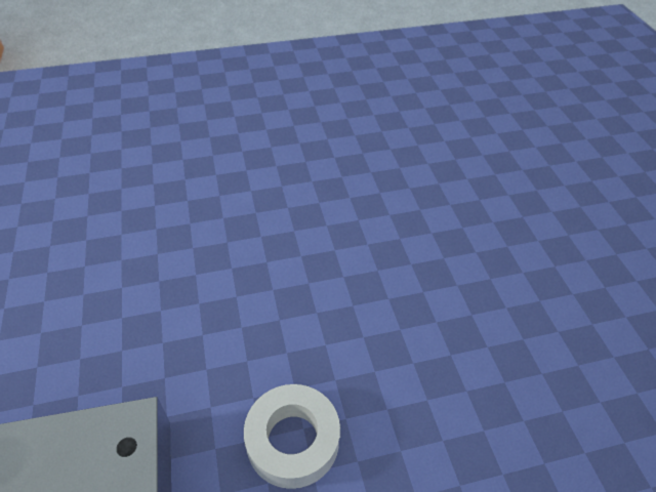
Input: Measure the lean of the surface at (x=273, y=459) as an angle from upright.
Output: ~90 deg
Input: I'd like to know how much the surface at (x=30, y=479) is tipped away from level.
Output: ~0 deg
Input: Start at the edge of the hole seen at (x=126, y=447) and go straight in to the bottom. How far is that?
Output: ~1.7 cm
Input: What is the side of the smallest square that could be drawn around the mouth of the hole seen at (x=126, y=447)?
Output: ~1.2 cm
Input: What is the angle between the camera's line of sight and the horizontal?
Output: ~49 deg
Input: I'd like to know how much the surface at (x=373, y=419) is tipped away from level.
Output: ~0 deg
